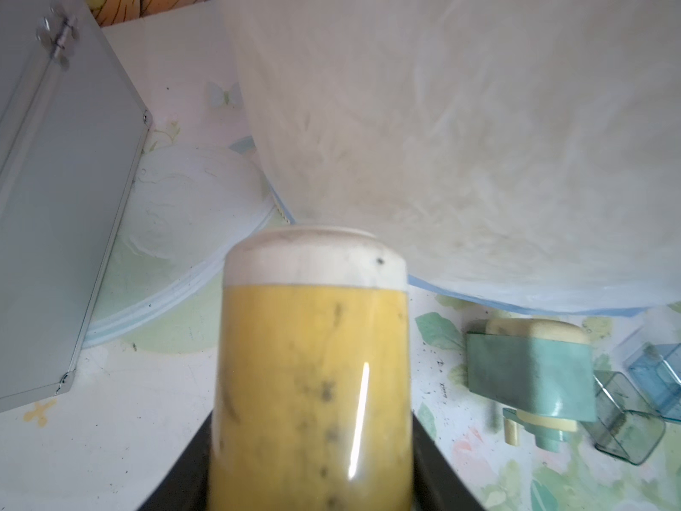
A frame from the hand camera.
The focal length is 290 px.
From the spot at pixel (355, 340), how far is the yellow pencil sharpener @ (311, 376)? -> 1.2 centimetres
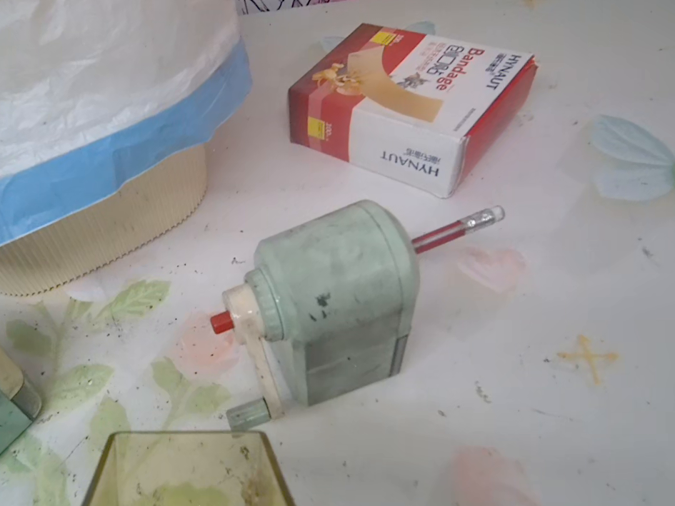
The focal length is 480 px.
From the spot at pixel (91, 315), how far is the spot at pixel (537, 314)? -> 26.4 centimetres
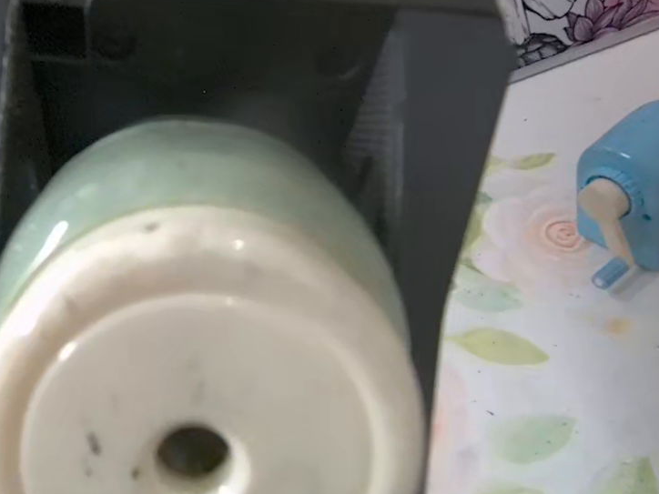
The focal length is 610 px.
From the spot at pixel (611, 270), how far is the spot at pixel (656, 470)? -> 12.5 centimetres
